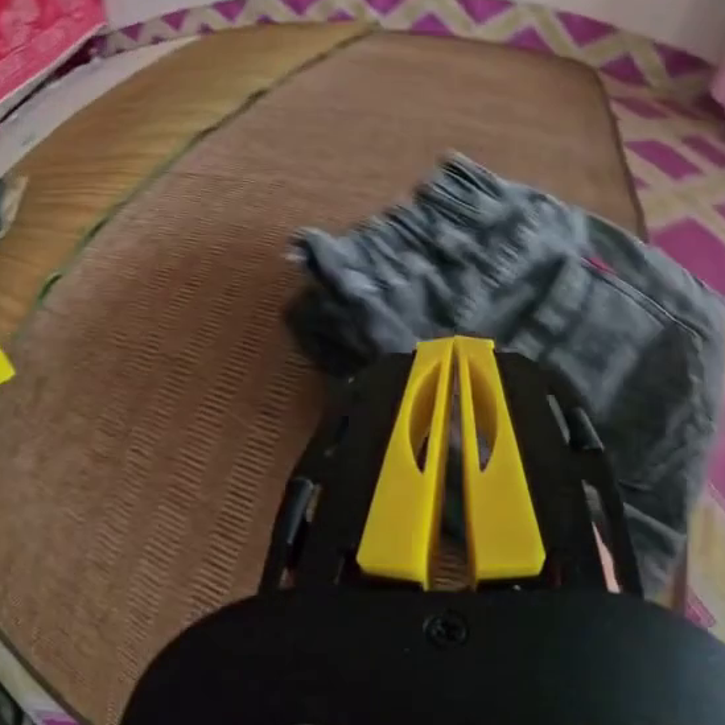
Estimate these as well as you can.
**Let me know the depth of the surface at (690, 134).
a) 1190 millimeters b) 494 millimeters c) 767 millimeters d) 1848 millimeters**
c

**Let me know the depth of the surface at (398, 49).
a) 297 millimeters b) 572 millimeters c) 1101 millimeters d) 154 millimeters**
c

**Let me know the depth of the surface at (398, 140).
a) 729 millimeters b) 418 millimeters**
a

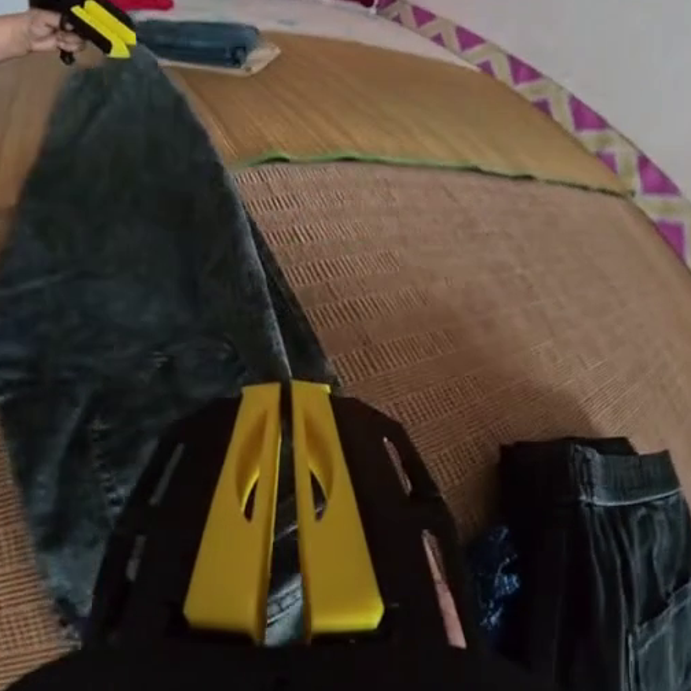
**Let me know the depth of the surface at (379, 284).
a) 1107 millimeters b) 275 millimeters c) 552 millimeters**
c

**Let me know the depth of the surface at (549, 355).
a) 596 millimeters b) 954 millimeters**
a

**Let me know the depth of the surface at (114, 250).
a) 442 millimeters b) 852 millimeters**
a

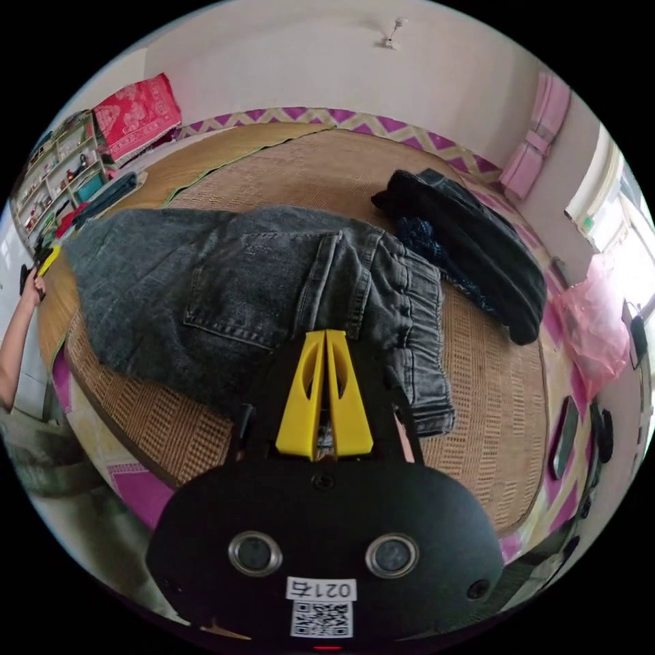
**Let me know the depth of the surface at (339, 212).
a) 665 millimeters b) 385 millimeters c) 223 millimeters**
b

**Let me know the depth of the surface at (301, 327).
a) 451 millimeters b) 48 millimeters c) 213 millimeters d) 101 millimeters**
c

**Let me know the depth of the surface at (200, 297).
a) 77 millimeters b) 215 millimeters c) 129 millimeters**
b

